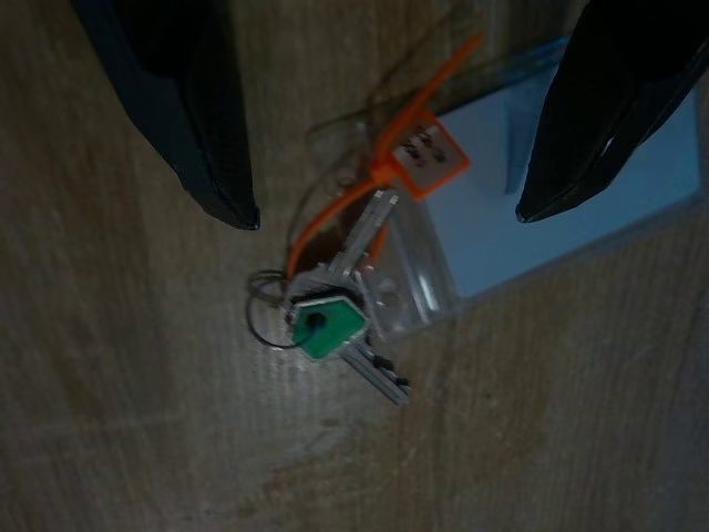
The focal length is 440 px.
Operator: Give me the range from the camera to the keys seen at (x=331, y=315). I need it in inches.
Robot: It's 5.0 in away.
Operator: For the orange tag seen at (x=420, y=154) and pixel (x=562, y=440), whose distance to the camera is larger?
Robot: My answer is pixel (x=562, y=440).
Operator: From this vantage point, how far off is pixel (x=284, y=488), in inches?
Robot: Close to 6.0 in.
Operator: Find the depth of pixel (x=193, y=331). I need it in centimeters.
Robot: Roughly 12.5 cm from the viewpoint.
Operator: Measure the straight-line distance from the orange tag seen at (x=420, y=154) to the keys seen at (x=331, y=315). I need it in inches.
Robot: Estimated: 2.0 in.
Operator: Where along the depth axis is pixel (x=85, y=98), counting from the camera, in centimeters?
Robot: Maybe 9.9 cm.
